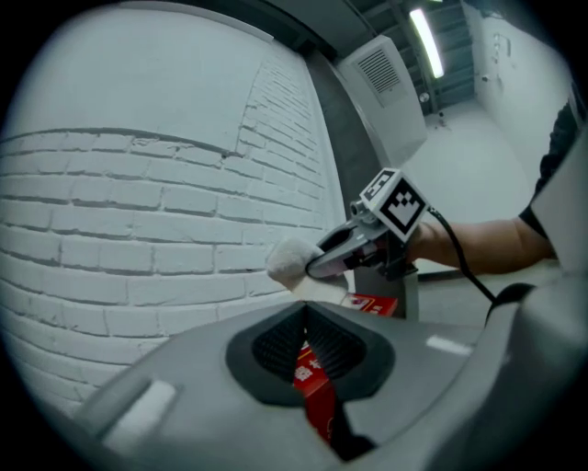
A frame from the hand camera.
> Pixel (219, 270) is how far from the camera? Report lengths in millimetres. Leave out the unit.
268
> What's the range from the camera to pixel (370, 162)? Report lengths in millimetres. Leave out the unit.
493
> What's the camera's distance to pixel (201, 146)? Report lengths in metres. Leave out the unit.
0.275
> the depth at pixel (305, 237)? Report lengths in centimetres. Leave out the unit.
45.1
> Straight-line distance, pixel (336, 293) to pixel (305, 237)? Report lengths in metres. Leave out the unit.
0.267
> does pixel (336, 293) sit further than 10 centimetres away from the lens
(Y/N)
Y.
